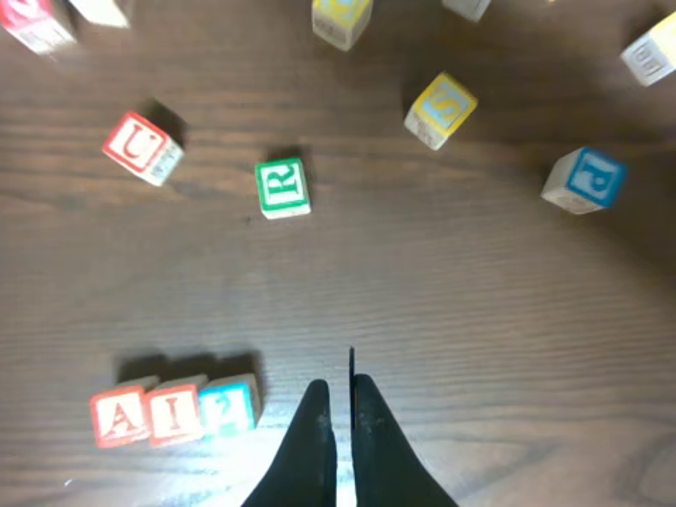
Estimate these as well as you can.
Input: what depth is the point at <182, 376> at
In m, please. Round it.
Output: 0.29 m
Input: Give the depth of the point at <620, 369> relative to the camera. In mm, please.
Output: 305 mm
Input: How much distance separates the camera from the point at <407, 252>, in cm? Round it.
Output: 30 cm
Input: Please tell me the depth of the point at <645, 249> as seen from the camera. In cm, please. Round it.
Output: 31 cm
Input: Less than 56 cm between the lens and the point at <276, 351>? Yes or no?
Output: Yes
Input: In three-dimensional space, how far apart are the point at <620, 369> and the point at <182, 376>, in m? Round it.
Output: 0.29 m
